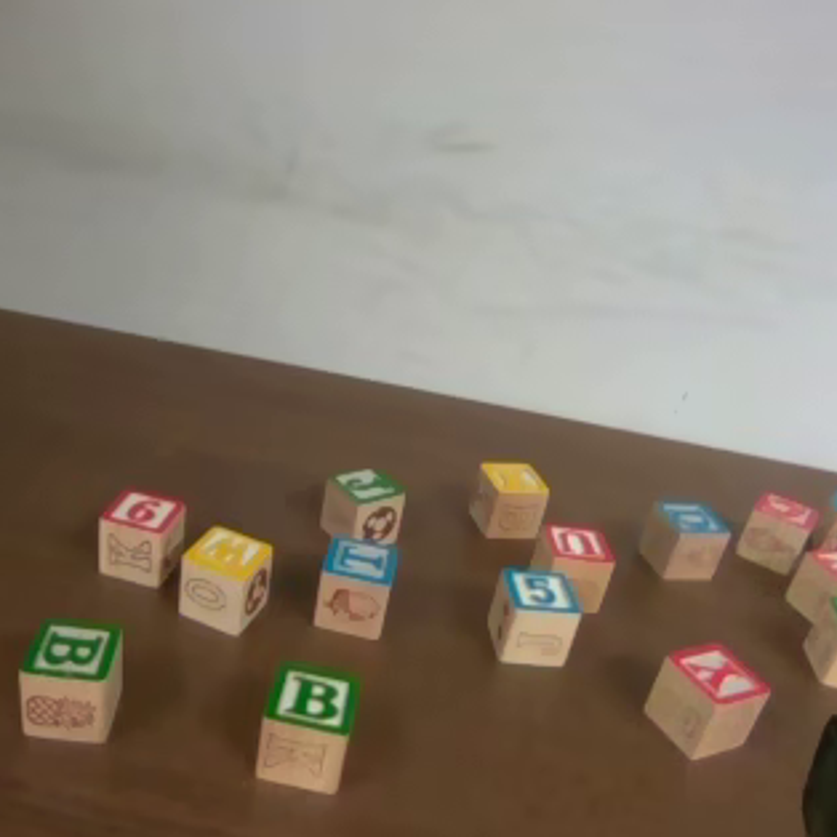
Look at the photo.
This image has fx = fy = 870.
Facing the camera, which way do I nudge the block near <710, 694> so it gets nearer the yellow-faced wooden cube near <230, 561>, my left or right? right
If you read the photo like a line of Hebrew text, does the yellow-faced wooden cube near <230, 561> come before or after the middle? after
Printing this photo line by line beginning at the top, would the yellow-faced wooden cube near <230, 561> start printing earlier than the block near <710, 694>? yes
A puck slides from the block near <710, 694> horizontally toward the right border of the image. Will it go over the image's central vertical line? no
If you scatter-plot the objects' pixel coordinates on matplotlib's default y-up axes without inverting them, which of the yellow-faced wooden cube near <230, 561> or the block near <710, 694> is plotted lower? the yellow-faced wooden cube
